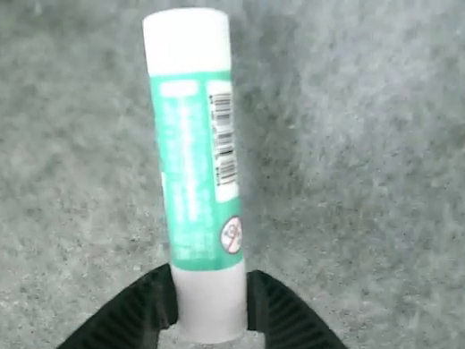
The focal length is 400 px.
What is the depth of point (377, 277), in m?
0.165
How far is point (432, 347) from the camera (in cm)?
17.9
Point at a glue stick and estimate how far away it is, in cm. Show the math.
Position in the image: (198, 152)
Opposite edges: (161, 178), (236, 173)
Span in the image = √((236 − 161)² + (178 − 173)²) = 75 px
Physical span ≈ 2.1 cm
Depth = focal length × physical span / span in the image = 400 × 2.1 / 75 = 11.2 cm
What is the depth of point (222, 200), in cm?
11.1
